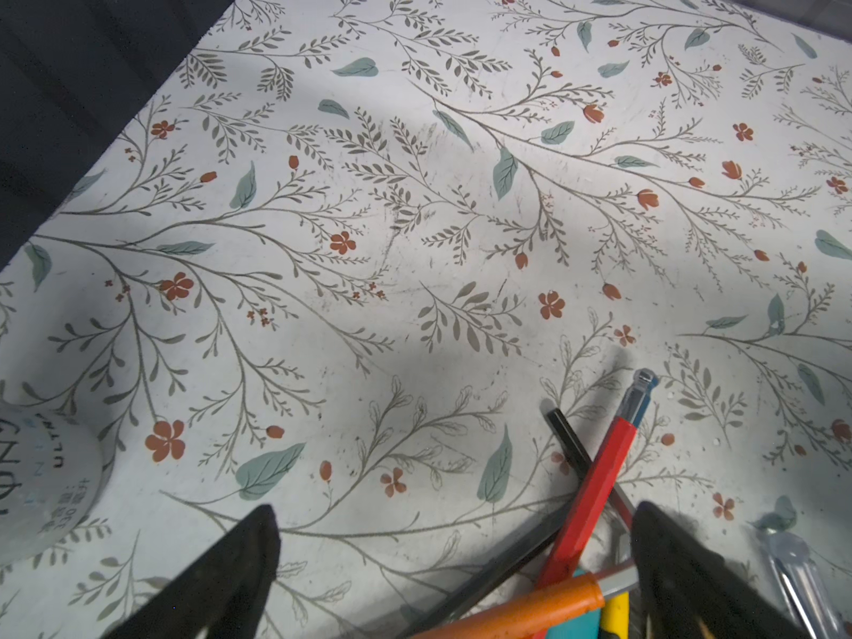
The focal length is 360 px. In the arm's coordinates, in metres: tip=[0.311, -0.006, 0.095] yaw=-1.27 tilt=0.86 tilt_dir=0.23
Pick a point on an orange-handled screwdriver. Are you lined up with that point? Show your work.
Orange-handled screwdriver: pixel (579, 595)
Going straight down, the gripper lands at: (437, 505)
Error right in the image ≈ 0.057 m
Error up in the image ≈ -0.030 m
Image right, in the arm's axes = (cos(yaw), sin(yaw)) = (cos(-1.27), sin(-1.27)) = (0.296, -0.955)
Image up, in the arm's axes = (-sin(yaw), cos(yaw)) = (0.955, 0.296)
Move = error right · image right + error up · image up = 0.057 · (0.296, -0.955) + (-0.030) · (0.955, 0.296) = (-0.012, -0.063) m
New position = tip + move = (0.311, -0.006) + (-0.012, -0.063) = (0.299, -0.069) m
Length of the move = √((-0.012)² + (-0.063)²) = 0.064 m
Lined up (within 0.02 m)? 0.064 ≥ 0.02, so no
